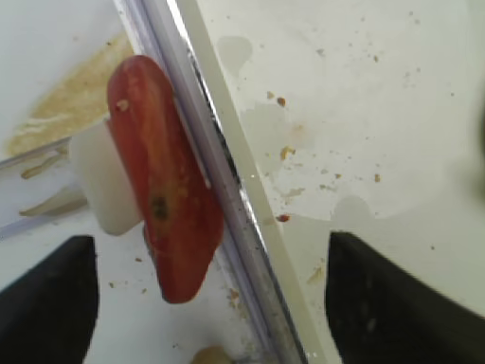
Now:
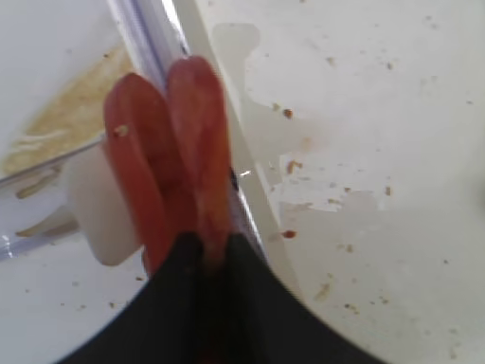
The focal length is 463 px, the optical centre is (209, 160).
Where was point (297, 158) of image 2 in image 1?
[291, 145]
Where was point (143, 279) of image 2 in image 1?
[142, 260]
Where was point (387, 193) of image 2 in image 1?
[377, 180]
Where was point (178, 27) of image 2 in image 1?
[179, 18]
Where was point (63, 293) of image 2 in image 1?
hidden
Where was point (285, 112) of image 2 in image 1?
[279, 100]
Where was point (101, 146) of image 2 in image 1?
[105, 122]
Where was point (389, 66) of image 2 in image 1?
[376, 59]
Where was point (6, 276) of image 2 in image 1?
[8, 255]
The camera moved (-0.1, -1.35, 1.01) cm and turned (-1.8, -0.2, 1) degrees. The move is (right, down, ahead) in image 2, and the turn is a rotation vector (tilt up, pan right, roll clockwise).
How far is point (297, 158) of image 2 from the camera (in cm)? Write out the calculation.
Same point in image 1: (291, 145)
Lens distortion: small
With the camera's turn undone = (291, 145) rotated by (1.8, 0.2, -1) degrees = (292, 129)
Shift in y = 129 - 158 = -29 px
Pixels from centre = 129 - 160 = -31 px
Depth = (focal length * move down - pixels from centre * move ahead) / shift = (463 * (-1.35) - (-31) * 1.01) / (-29) = (-625.05 - (-31.31)) / (-29) = -593.74 / (-29) = 20.5 cm
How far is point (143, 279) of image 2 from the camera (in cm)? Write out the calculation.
Same point in image 1: (142, 260)
Lens distortion: small
With the camera's turn undone = (142, 260) rotated by (1.8, 0.2, -1) degrees = (146, 246)
Shift in y = 246 - 279 = -33 px
Pixels from centre = 246 - 160 = 86 px
Depth = (focal length * move down - pixels from centre * move ahead) / shift = (463 * (-1.35) - 86 * 1.01) / (-33) = (-625.05 - 86.86) / (-33) = -711.91 / (-33) = 21.6 cm
